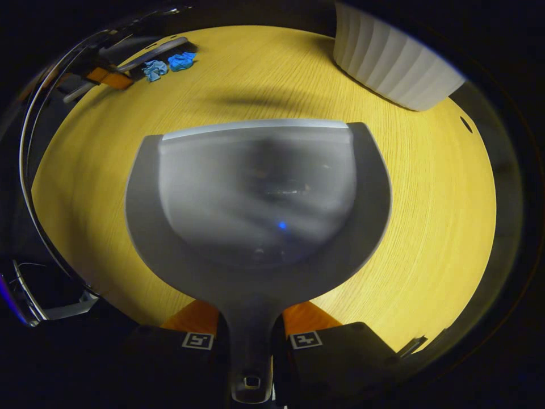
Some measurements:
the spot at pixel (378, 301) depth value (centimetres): 13.2
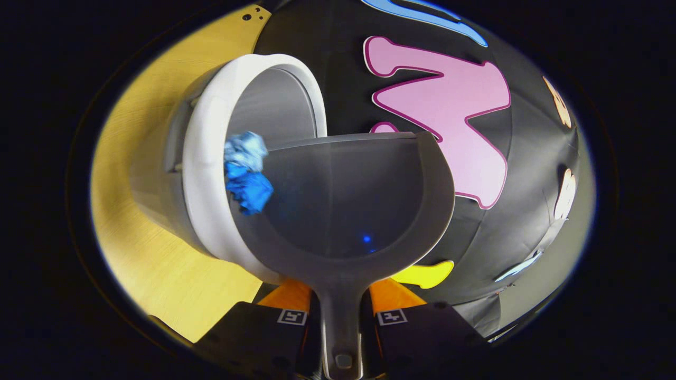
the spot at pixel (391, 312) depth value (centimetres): 6.4
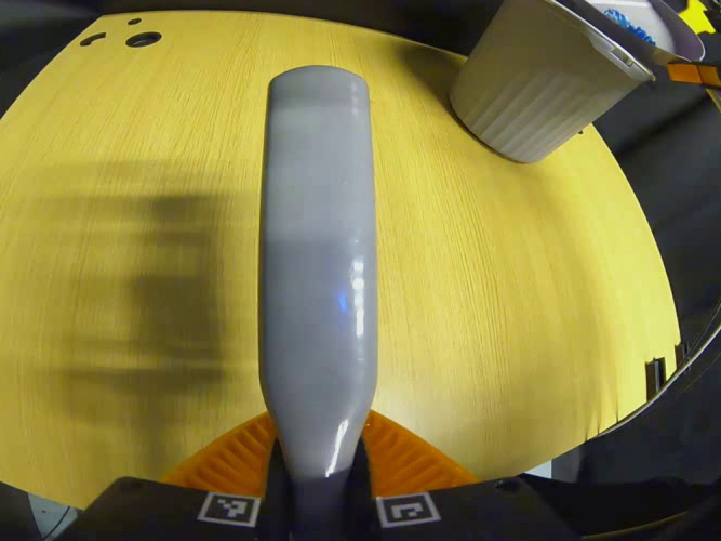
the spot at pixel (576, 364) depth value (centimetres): 32.2
